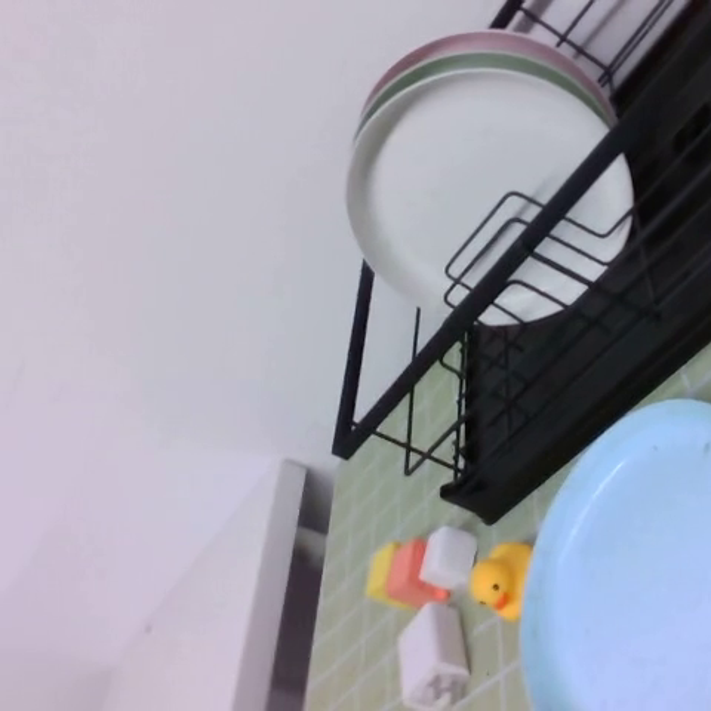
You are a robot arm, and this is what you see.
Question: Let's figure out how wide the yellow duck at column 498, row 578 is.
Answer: 3.3 centimetres.

